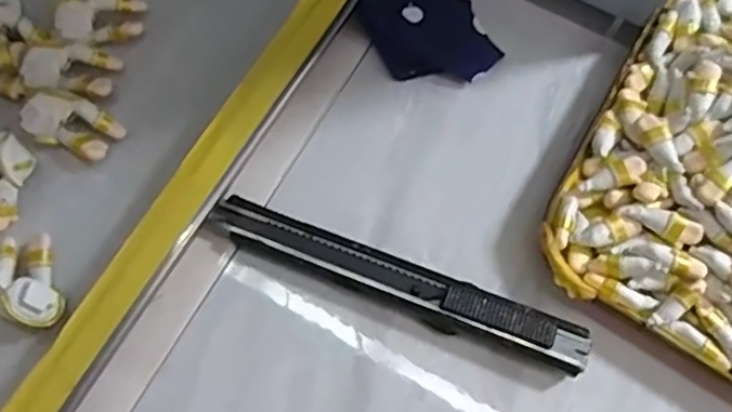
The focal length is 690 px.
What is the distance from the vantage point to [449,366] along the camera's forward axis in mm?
220

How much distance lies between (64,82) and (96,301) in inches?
3.20

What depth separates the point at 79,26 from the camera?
0.776 ft

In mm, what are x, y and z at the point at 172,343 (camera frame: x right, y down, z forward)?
(-62, 44, 218)

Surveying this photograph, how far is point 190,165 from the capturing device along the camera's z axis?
0.217 m

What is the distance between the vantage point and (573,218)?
226mm

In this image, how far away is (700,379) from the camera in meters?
0.222

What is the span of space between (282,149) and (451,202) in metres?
0.062

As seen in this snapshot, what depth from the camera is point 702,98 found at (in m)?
0.229

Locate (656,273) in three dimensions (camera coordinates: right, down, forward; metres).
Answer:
(0.090, 0.021, 0.216)

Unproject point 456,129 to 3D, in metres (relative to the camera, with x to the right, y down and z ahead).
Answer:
(0.033, -0.028, 0.248)

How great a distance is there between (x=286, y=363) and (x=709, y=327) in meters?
0.130

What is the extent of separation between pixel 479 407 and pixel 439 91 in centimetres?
11.1

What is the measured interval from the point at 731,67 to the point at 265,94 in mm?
154

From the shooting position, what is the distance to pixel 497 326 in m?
0.213

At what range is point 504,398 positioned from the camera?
0.711 feet

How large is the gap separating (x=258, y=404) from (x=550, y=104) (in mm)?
146

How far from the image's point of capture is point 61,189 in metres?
0.229
